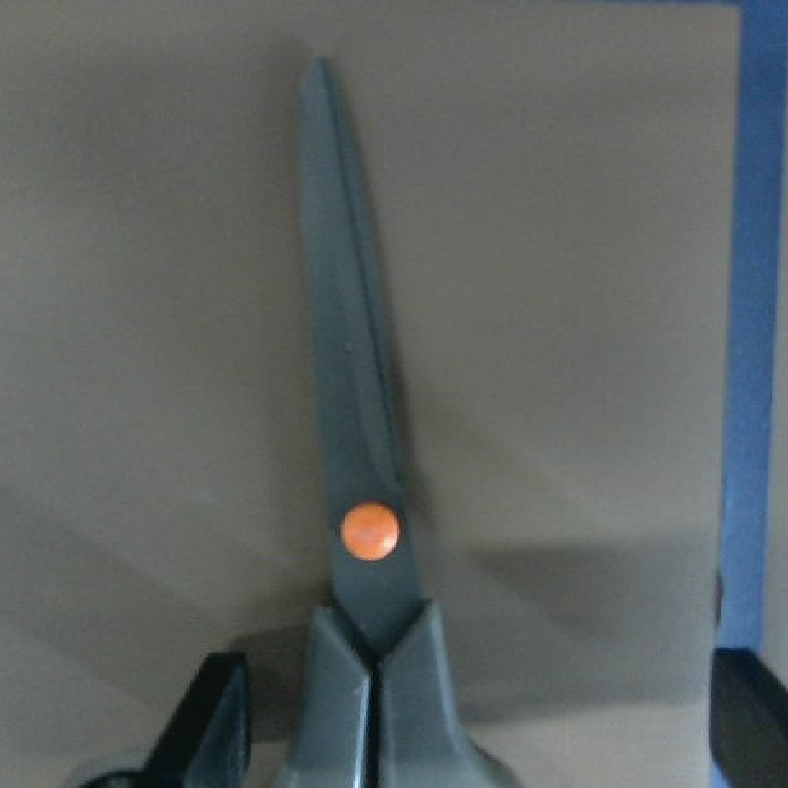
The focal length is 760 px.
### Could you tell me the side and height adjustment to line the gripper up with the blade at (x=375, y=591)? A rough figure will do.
20 millimetres to the left, 24 millimetres up

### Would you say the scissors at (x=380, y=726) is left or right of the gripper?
left

